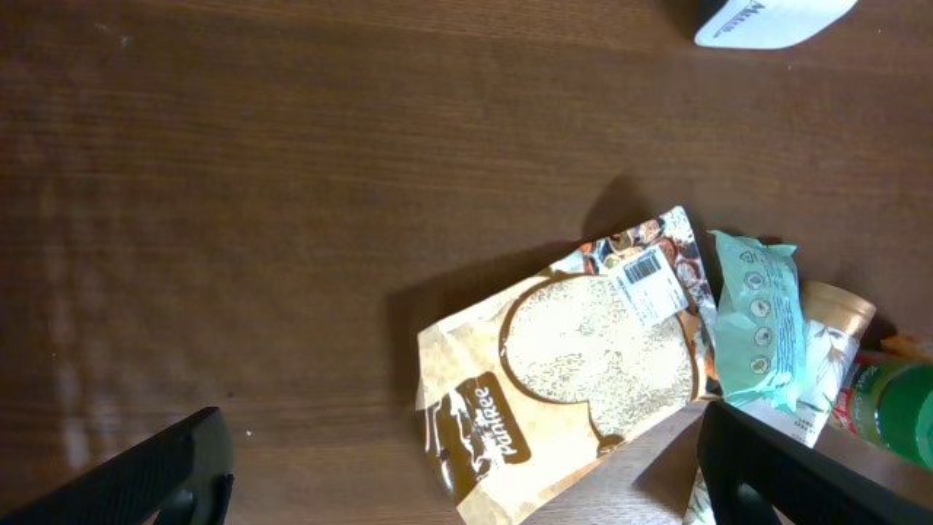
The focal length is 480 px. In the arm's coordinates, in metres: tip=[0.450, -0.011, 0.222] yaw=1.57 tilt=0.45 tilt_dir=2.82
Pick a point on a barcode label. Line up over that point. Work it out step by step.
Barcode label: pixel (643, 277)
Where the gripper would land: (414, 301)
Offset right in the picture ≈ 0.159 m
Offset up in the picture ≈ 0.017 m
Picture right, in the arm's axes = (cos(yaw), sin(yaw)) = (cos(1.57), sin(1.57)) = (0.001, 1.000)
Picture up, in the arm's axes = (-sin(yaw), cos(yaw)) = (-1.000, 0.001)
Move = offset right · picture right + offset up · picture up = 0.159 · (0.001, 1.000) + 0.017 · (-1.000, 0.001) = (-0.017, 0.159) m
Goal = tip + move = (0.450, -0.011) + (-0.017, 0.159) = (0.433, 0.148) m
Length of the move = √((-0.017)² + 0.159²) = 0.160 m
Already lined up (within 0.02 m)? 0.160 ≥ 0.02, so no
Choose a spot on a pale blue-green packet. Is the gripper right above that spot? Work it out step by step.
Pale blue-green packet: pixel (760, 321)
Where the gripper would land: (414, 301)
Offset right in the picture ≈ 0.220 m
Offset up in the picture ≈ -0.008 m
Picture right, in the arm's axes = (cos(yaw), sin(yaw)) = (cos(1.57), sin(1.57)) = (0.001, 1.000)
Picture up, in the arm's axes = (-sin(yaw), cos(yaw)) = (-1.000, 0.001)
Move = offset right · picture right + offset up · picture up = 0.220 · (0.001, 1.000) + (-0.008) · (-1.000, 0.001) = (0.008, 0.220) m
Goal = tip + move = (0.450, -0.011) + (0.008, 0.220) = (0.458, 0.209) m
Length of the move = √(0.008² + 0.220²) = 0.220 m
Lined up (within 0.02 m)? 0.220 ≥ 0.02, so no
